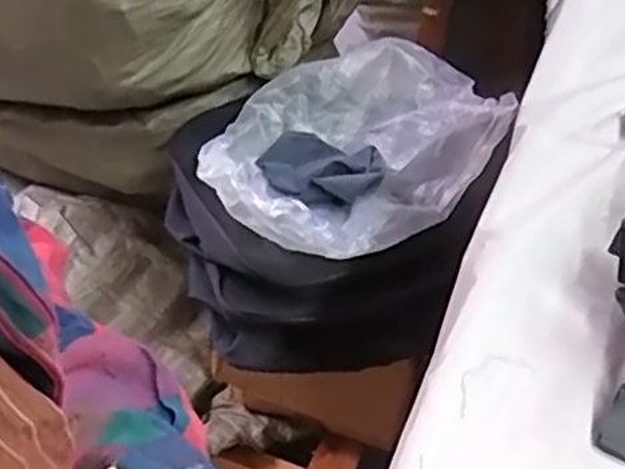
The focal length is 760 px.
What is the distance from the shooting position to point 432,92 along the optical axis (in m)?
1.12

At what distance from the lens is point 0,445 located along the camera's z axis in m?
0.20

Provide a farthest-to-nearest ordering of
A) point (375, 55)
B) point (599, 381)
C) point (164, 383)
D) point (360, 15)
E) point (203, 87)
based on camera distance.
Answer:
point (360, 15)
point (203, 87)
point (375, 55)
point (599, 381)
point (164, 383)

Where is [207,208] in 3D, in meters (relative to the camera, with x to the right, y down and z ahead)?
(-0.140, -0.035, 1.010)

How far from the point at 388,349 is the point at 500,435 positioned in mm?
534

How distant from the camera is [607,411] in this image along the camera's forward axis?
45.3 cm

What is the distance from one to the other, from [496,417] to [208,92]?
3.105 feet

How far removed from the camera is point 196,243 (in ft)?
3.37

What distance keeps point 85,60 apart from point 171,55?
0.13m

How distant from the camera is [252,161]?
1057 mm

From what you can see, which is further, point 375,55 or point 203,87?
point 203,87

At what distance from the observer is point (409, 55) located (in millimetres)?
1137

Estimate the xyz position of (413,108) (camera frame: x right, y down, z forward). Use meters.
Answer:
(0.149, -0.185, 1.111)

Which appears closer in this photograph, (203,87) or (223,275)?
(223,275)

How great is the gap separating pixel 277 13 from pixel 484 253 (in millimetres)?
768

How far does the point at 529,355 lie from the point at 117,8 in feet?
2.66

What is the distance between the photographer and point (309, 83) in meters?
1.12

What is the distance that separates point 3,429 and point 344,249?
2.359 feet

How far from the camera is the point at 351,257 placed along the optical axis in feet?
2.96

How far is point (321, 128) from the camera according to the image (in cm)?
112.3

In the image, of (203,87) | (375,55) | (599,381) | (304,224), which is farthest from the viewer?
(203,87)

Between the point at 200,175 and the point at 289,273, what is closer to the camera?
the point at 289,273

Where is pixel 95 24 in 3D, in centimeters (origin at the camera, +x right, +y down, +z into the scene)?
(-30.6, -29.5, 106.4)
